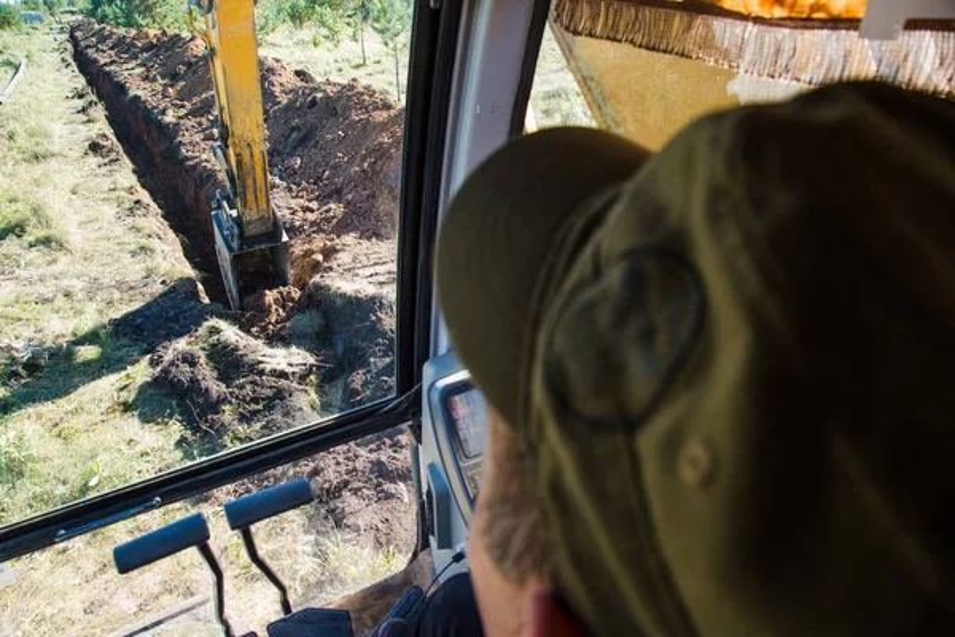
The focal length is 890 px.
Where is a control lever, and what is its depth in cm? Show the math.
Location: (261, 511)
Opposite edges: (269, 488), (282, 613)
Size in pixels = sqrt((282 - 269)**2 + (613 - 488)**2) = 126 px
Actual size ~ 23.0 cm
Depth = focal length * actual size / size in pixels = 890 * 23.0 / 126 = 162.5 cm
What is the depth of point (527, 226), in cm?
90.0
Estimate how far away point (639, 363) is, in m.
0.823
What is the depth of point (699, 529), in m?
0.815
